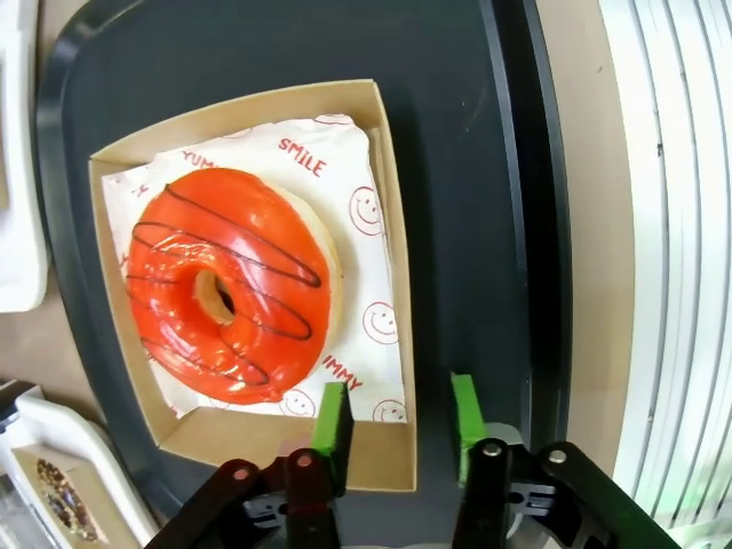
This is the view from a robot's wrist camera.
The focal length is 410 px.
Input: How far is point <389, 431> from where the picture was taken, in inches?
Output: 6.7 in from the camera.
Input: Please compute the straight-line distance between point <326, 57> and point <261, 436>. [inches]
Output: Roughly 6.3 in in a straight line.
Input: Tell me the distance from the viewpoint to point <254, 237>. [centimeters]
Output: It's about 12.7 cm away.
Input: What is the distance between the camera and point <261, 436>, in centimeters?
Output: Depth: 16.9 cm.
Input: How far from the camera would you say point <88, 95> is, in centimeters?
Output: The depth is 18.1 cm.
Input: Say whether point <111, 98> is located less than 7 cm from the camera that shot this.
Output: No.
